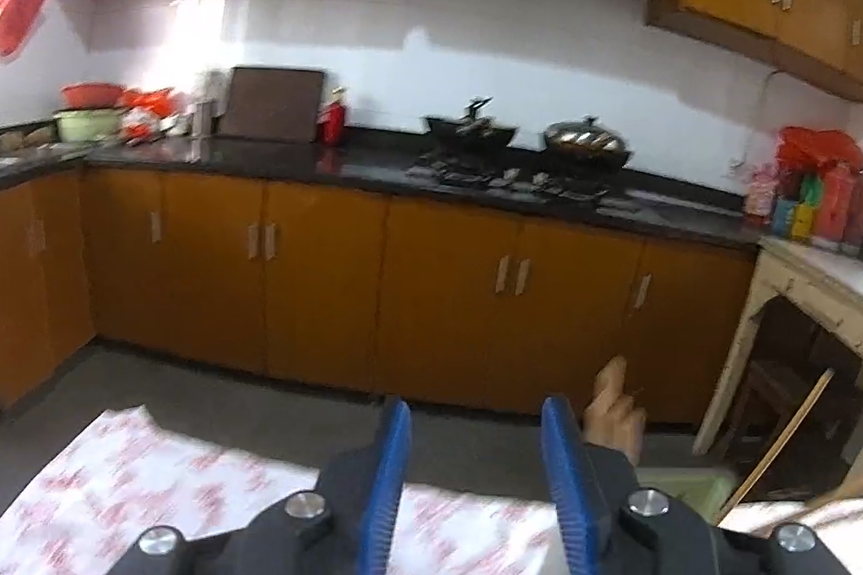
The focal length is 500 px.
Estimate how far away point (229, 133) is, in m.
1.756
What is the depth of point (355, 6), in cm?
168.8
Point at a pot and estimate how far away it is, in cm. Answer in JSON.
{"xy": [589, 145], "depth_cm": 151.7}
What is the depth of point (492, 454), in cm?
151.6
